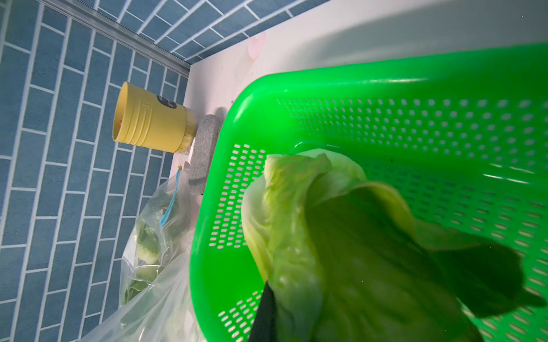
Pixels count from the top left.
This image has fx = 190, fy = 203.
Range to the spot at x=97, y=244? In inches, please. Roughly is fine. I'd estimate 22 in.
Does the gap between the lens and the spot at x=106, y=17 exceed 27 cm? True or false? True
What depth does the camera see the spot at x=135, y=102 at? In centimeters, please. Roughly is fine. The camera is 36 cm from the spot at x=135, y=102.
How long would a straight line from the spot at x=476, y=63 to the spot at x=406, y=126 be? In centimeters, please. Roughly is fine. Best guess: 6 cm.
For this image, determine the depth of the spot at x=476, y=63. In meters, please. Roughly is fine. The camera is 0.09 m from the spot at x=476, y=63.
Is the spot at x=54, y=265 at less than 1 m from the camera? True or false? True
